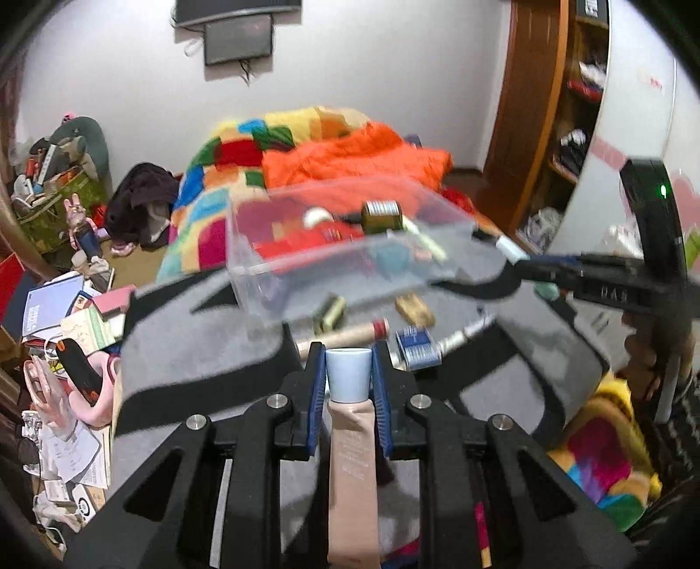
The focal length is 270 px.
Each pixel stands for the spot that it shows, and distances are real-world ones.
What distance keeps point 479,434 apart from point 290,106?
182.8cm

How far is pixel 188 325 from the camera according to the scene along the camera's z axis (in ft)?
0.754

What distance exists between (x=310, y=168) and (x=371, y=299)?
0.446 metres

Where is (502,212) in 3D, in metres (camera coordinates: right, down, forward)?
(1.178, -0.550, 1.810)

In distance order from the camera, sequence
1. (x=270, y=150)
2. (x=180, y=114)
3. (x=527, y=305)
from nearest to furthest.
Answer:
(x=527, y=305)
(x=270, y=150)
(x=180, y=114)

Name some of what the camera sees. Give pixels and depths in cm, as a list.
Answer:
- small blue box (417, 346): 21.5 cm
- white cap (348, 376): 10.5 cm

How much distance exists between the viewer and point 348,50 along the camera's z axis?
4.058 feet

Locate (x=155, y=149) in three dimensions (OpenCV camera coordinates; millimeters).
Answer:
(-1231, -840, 1207)

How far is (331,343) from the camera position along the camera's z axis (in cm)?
22.1

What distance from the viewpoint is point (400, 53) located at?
1326 mm

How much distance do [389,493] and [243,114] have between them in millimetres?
1819

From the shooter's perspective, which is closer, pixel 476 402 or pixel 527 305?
pixel 476 402

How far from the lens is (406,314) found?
0.255m

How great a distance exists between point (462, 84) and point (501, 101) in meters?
0.412

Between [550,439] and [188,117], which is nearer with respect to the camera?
[550,439]

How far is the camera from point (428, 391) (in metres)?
0.198

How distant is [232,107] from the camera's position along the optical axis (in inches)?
50.05

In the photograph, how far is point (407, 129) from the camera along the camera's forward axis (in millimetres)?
1798
